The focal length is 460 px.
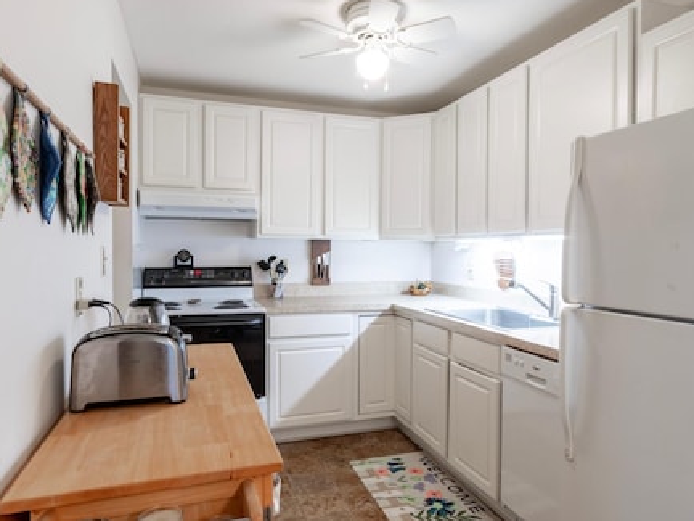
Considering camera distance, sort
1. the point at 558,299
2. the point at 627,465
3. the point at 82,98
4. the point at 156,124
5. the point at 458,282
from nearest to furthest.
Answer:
the point at 627,465, the point at 82,98, the point at 558,299, the point at 156,124, the point at 458,282

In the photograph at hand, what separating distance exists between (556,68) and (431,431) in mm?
2051

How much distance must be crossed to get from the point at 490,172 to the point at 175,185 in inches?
78.5

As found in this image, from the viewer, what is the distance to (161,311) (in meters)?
1.99

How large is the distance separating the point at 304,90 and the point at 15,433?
2.90 m

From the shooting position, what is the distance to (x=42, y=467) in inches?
36.7

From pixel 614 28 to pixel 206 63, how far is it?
2221 mm

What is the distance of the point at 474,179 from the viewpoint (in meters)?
2.82

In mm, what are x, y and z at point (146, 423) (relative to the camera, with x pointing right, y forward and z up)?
(-512, 1180, -417)

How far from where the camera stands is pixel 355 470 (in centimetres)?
269

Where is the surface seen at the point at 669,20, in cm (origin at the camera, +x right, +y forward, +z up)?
(129, 185, 96)

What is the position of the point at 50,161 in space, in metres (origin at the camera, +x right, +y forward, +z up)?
(-0.69, 1.07, 0.23)

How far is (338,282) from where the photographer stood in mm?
3726

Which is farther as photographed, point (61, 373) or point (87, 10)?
point (87, 10)

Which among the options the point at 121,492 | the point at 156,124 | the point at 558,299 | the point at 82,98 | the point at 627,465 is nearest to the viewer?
the point at 121,492

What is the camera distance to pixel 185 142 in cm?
306

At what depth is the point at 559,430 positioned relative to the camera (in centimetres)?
175

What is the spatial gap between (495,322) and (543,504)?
4.22 ft

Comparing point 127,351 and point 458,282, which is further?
point 458,282

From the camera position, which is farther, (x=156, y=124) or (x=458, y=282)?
(x=458, y=282)

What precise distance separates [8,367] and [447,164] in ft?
9.09

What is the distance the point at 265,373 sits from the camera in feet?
9.77

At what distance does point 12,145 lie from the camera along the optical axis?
86cm
